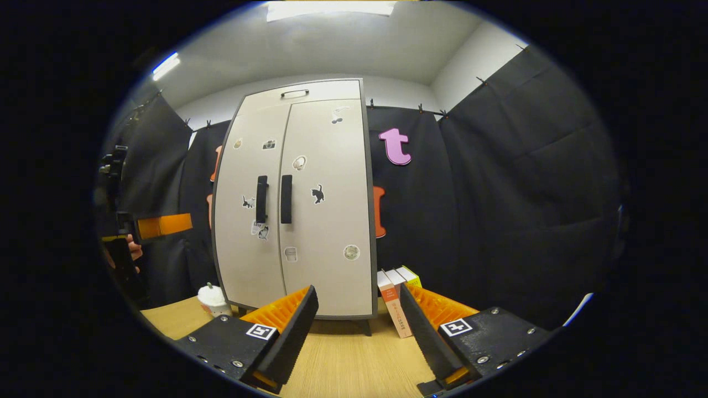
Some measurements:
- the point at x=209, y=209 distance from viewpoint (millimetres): 748
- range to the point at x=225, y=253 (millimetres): 449
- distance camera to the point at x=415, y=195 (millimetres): 964
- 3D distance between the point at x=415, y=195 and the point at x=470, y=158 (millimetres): 432
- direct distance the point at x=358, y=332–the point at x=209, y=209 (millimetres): 1004
